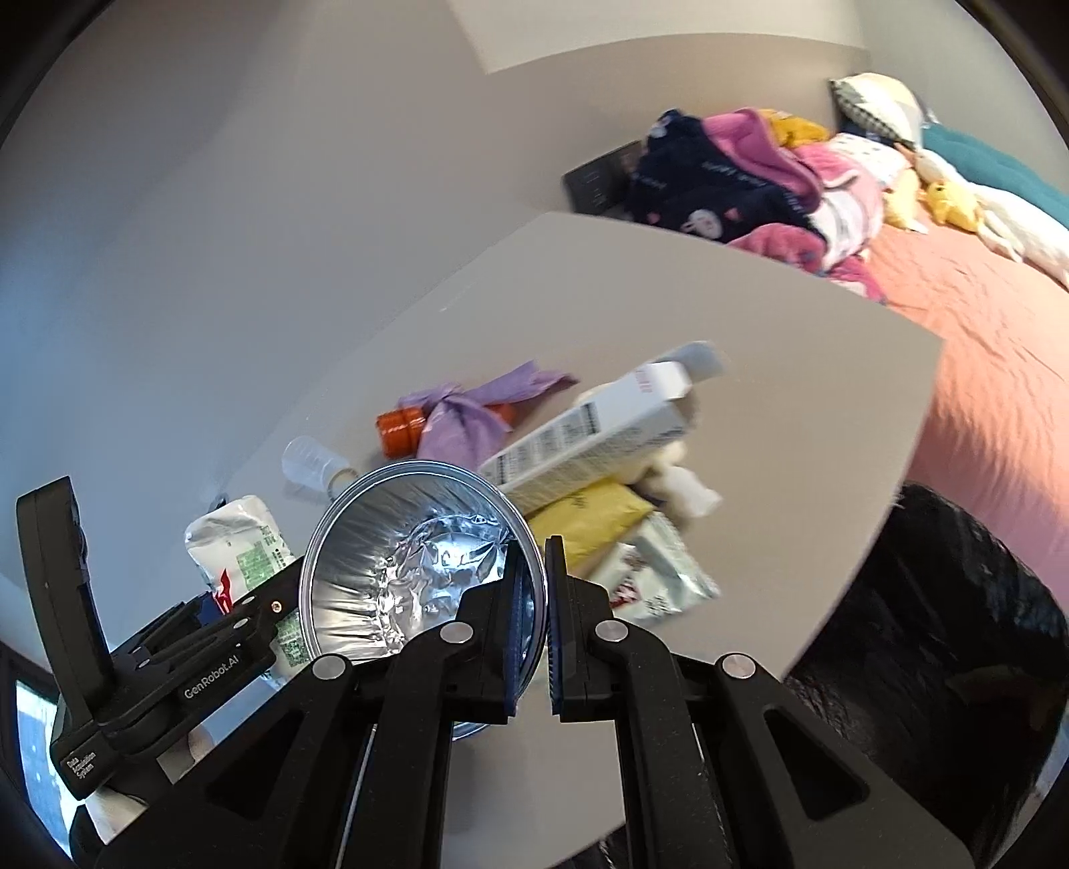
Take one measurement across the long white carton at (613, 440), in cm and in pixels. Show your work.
Real span ≈ 3.6 cm
Edges: (589, 398), (627, 464)
Span in the image = √((627 − 589)² + (464 − 398)²) = 76 px
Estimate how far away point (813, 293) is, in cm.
26.0
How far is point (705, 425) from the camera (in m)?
0.24
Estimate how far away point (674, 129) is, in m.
0.41
